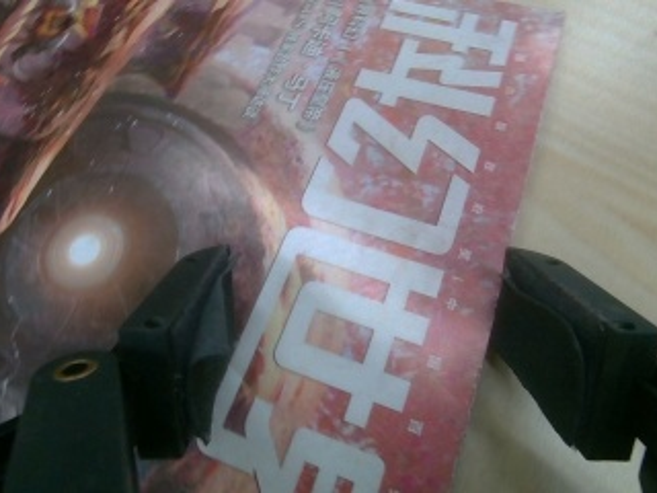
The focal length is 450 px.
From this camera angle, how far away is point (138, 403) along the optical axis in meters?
0.066

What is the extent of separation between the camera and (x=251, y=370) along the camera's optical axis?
0.289 feet

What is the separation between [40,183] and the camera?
11.3 centimetres

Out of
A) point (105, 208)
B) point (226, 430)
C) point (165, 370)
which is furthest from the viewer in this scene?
point (105, 208)

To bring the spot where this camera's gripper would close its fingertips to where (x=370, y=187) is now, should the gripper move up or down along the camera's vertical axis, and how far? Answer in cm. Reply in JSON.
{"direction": "up", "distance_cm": 2.2}

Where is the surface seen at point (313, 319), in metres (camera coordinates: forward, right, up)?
(0.091, -0.003, -0.015)

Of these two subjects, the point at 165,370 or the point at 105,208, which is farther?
the point at 105,208

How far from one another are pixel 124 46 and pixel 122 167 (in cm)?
4.9

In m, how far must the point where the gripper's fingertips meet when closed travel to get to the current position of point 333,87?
0.052

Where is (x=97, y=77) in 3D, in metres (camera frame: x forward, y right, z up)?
(0.130, -0.068, 0.050)

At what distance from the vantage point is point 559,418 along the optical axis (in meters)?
0.072

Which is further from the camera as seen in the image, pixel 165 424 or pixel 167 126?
pixel 167 126

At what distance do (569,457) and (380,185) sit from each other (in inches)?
2.86

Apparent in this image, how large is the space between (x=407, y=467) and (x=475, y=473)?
1.03 inches

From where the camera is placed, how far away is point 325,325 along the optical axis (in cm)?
9.0

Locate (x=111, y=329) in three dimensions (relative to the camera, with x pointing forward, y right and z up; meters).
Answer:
(0.094, -0.046, -0.018)

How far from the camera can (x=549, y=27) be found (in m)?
0.140

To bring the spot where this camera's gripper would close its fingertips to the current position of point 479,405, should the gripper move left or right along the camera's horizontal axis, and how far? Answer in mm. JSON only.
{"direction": "right", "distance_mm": 25}

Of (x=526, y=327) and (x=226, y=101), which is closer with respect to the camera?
(x=526, y=327)

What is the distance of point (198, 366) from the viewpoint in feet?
0.236

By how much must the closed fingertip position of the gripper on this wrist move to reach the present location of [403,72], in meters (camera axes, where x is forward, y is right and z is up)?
(0.007, 0.012, 0.055)

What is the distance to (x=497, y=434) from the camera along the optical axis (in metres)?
0.100

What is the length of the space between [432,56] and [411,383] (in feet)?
0.283

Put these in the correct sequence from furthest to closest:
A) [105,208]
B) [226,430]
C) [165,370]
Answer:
[105,208] → [226,430] → [165,370]

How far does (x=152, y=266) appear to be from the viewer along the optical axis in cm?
9.9

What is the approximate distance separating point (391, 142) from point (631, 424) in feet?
0.237
